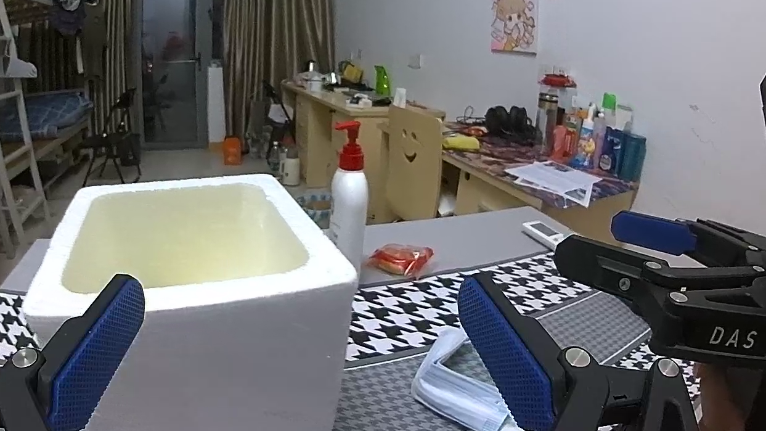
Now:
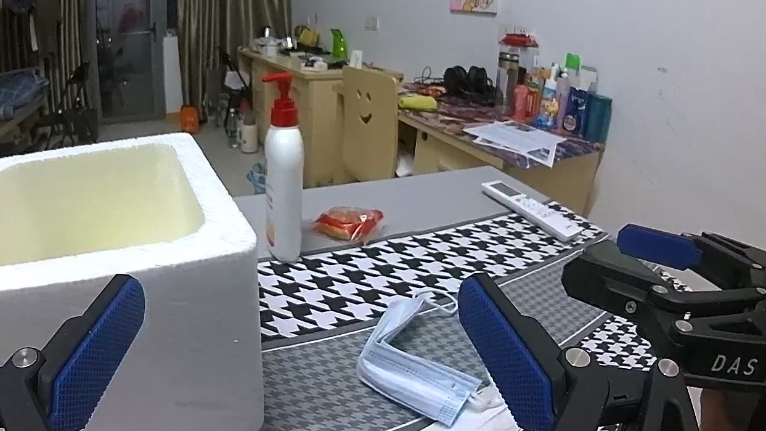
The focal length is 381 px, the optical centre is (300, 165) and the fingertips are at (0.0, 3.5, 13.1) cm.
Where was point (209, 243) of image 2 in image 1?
[316, 276]
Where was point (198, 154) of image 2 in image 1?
[286, 195]
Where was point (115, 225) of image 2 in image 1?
[210, 258]
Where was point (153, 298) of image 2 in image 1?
[256, 321]
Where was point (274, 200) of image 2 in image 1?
[339, 236]
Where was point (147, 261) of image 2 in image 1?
[248, 292]
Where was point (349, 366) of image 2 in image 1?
[405, 386]
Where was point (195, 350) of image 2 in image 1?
[290, 366]
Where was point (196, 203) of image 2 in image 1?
[297, 241]
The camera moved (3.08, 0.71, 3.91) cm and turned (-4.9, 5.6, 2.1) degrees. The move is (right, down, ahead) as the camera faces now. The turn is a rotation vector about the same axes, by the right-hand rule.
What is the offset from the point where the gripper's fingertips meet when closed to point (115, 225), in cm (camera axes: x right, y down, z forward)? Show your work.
Match in image 1: (210, 258)
Lens distortion: too large to triangulate
Estimated depth ≈ 28.1 cm
Right of the camera ≈ -15.1 cm
Down from the camera ≈ 4.9 cm
Offset = (right, down, depth) − fingertips = (-15.1, 4.9, 28.1) − (0.0, 3.5, 13.1) = (-15.1, 1.4, 15.0) cm
Between the fingers? no
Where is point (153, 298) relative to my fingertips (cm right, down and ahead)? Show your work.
Match in image 1: (256, 321)
Lens distortion: too large to triangulate
Estimated depth ≈ 14.2 cm
Right of the camera ≈ -6.1 cm
Down from the camera ≈ 5.5 cm
Offset = (right, down, depth) − fingertips = (-6.1, 5.5, 14.2) − (0.0, 3.5, 13.1) = (-6.1, 2.0, 1.1) cm
Between the fingers? no
